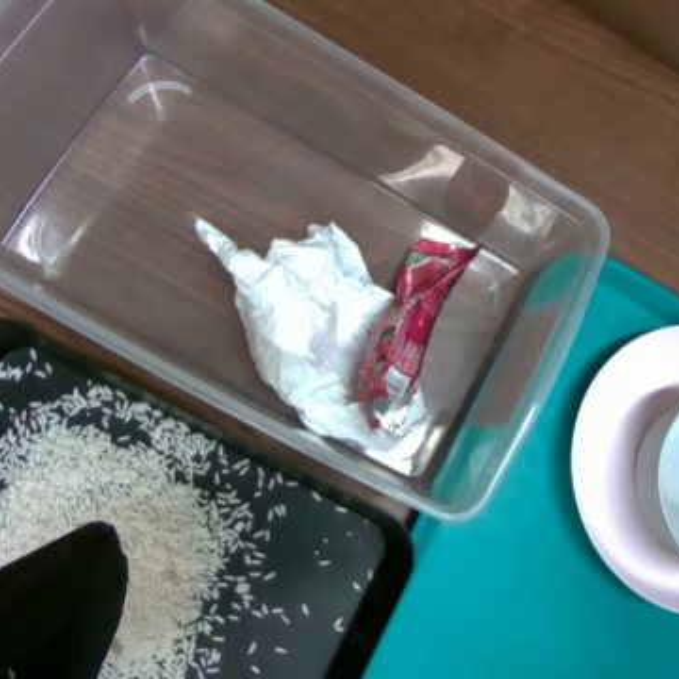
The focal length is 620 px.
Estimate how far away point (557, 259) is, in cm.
36.6
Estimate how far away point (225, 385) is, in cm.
36.7
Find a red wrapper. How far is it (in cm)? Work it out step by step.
Position in the image: (438, 261)
Edges: (381, 318), (428, 338)
Apparent size = √((428 - 381)² + (338 - 318)²) = 51 px
True size ≈ 3.1 cm
Depth = focal length × true size / apparent size = 620 × 3.1 / 51 = 37.7 cm
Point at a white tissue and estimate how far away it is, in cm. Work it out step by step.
Position in the image: (312, 302)
Edges: (256, 366), (384, 310)
Apparent size = √((384 - 256)² + (366 - 310)²) = 140 px
True size ≈ 8.2 cm
Depth = focal length × true size / apparent size = 620 × 8.2 / 140 = 36.3 cm
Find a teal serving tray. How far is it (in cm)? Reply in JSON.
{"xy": [517, 610], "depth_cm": 38.4}
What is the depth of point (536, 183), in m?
0.33
